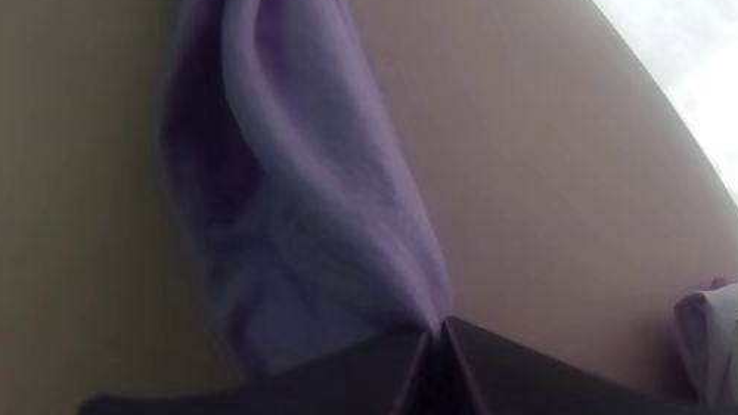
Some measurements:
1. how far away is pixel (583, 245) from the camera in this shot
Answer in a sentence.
The depth of pixel (583, 245) is 32.2 cm.
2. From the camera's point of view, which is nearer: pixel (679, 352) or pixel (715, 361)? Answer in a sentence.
Between pixel (679, 352) and pixel (715, 361), the one that comes first in depth is pixel (715, 361).
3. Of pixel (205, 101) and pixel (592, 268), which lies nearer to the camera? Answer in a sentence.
For pixel (205, 101) versus pixel (592, 268), closer to the camera is pixel (205, 101).
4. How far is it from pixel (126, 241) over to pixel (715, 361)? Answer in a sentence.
As the crow flies, pixel (126, 241) to pixel (715, 361) is 34.9 cm.
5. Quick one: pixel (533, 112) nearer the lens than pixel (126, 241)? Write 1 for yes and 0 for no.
0
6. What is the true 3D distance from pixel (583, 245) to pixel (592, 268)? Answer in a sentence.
From pixel (583, 245) to pixel (592, 268) it is 1.7 cm.
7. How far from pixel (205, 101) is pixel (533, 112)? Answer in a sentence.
The 3D distance between pixel (533, 112) and pixel (205, 101) comes to 23.7 cm.
